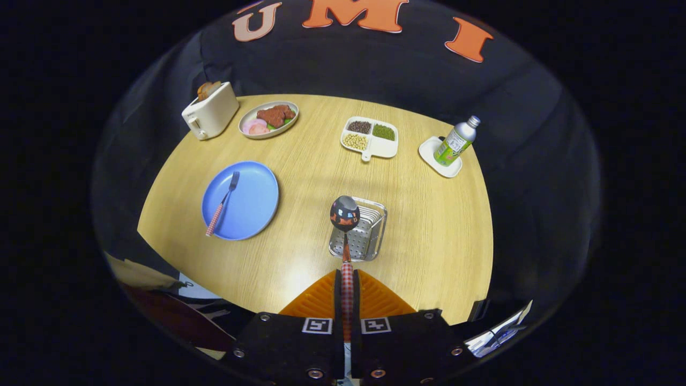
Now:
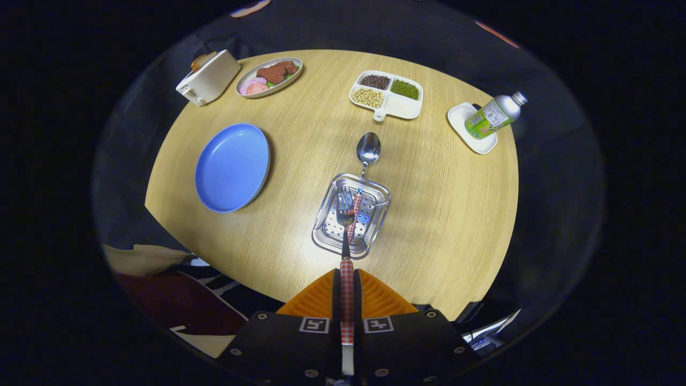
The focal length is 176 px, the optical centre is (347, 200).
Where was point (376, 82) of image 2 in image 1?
[360, 127]
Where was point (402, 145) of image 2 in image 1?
[386, 179]
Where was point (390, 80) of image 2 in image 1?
[371, 125]
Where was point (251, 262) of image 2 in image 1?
[261, 288]
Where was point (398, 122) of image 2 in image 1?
[381, 161]
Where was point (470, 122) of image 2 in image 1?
[438, 153]
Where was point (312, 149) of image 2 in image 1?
[314, 186]
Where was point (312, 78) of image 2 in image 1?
[307, 124]
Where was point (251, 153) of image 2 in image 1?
[259, 187]
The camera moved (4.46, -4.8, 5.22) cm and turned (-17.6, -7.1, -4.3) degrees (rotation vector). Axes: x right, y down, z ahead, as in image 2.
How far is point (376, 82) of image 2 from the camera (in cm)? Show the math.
In image 1: (360, 127)
Lens distortion: too large to triangulate
Estimated depth ~ 31.3 cm
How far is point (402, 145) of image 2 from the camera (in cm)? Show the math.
In image 1: (386, 179)
Lens distortion: too large to triangulate
Estimated depth ~ 30.9 cm
